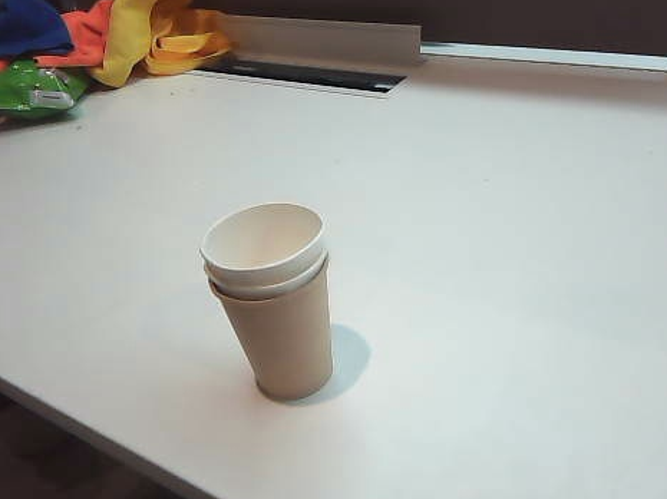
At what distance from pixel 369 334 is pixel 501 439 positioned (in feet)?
0.43

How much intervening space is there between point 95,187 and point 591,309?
0.55m

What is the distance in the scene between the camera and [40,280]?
0.60 metres

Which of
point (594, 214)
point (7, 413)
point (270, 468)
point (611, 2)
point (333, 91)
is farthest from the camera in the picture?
point (7, 413)

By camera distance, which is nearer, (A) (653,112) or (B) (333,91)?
(A) (653,112)

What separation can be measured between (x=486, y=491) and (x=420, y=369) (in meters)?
0.10

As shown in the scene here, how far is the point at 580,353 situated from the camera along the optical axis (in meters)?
0.43

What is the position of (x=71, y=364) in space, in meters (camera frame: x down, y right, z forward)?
(0.088, -0.199, 0.498)

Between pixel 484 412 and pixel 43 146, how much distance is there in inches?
27.62

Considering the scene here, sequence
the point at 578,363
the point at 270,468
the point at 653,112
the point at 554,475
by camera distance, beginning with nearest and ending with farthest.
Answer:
1. the point at 554,475
2. the point at 270,468
3. the point at 578,363
4. the point at 653,112

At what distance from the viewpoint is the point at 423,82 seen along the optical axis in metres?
0.87

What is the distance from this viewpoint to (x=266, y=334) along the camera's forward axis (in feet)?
1.29

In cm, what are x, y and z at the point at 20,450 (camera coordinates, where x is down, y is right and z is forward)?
(43.4, -67.2, 141.1)

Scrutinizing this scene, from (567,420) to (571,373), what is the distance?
41 millimetres

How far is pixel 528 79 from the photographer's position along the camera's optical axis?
822 mm

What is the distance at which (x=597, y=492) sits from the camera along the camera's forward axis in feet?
1.12

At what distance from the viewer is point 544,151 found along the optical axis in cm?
66.5

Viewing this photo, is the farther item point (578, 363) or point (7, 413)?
point (7, 413)

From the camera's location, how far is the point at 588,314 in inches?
18.05

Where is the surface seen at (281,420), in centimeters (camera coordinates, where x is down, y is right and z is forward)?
(11.1, -3.4, 41.9)

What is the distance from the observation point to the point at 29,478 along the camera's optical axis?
1.39 metres

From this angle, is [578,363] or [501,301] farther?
[501,301]

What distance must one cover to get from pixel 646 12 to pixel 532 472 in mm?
604
